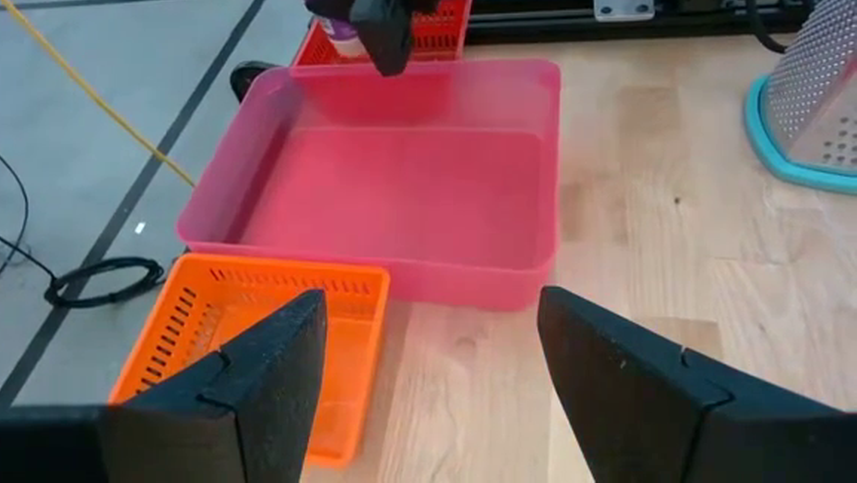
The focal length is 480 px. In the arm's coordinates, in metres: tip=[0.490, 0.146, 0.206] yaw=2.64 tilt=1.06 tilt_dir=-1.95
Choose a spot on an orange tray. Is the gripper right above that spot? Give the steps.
Orange tray: at (225, 290)
Spot straight below the gripper: below the image
Error right in the image ≈ -0.165 m
Error up in the image ≈ 0.127 m
Image right, in the arm's axes = (cos(yaw), sin(yaw)) = (cos(2.64), sin(2.64)) = (-0.877, 0.481)
Image up, in the arm's axes = (-sin(yaw), cos(yaw)) = (-0.481, -0.877)
Move = error right · image right + error up · image up = -0.165 · (-0.877, 0.481) + 0.127 · (-0.481, -0.877) = (0.084, -0.191) m
Target = tip + move = (0.490, 0.146) + (0.084, -0.191) = (0.574, -0.045) m
Length of the move = √(0.084² + (-0.191)²) = 0.209 m
Lined up (within 0.02 m)? 0.209 ≥ 0.02, so no
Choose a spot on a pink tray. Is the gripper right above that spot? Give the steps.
Pink tray: at (379, 171)
Spot straight below the gripper: below the image
Error right in the image ≈ -0.058 m
Error up in the image ≈ 0.247 m
Image right, in the arm's axes = (cos(yaw), sin(yaw)) = (cos(2.64), sin(2.64)) = (-0.877, 0.481)
Image up, in the arm's axes = (-sin(yaw), cos(yaw)) = (-0.481, -0.877)
Move = error right · image right + error up · image up = -0.058 · (-0.877, 0.481) + 0.247 · (-0.481, -0.877) = (-0.068, -0.245) m
Target = tip + move = (0.490, 0.146) + (-0.068, -0.245) = (0.422, -0.099) m
Length of the move = √((-0.068)² + (-0.245)²) = 0.254 m
Lined up (within 0.02 m)? 0.254 ≥ 0.02, so no
